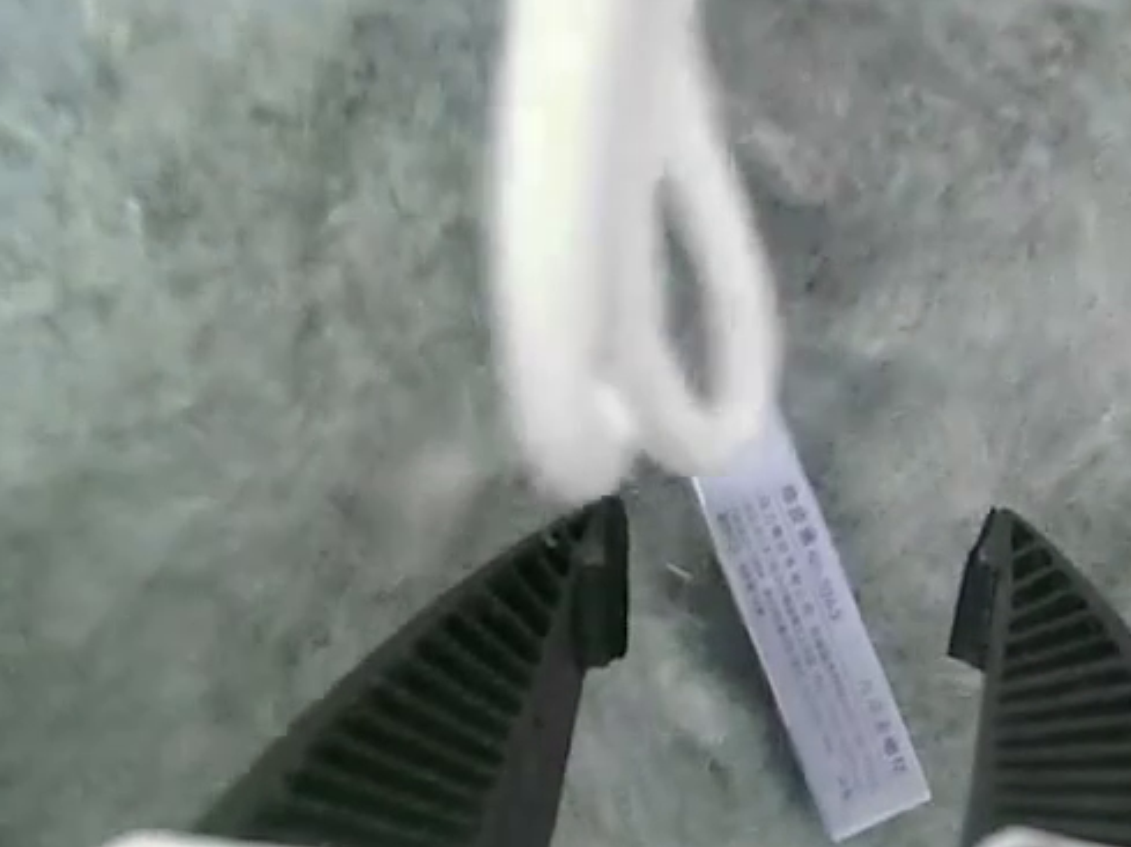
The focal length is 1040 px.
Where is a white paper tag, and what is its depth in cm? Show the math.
Location: (815, 674)
Edges: (739, 457), (882, 821)
Span in pixels = √((882 − 739)² + (821 − 457)²) = 391 px
Physical span ≈ 5.8 cm
Depth = focal length × physical span ÷ span in pixels = 1040 × 5.8 ÷ 391 = 15.4 cm
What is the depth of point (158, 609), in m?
0.154
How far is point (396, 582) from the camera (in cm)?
15.7
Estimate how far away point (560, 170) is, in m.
0.165
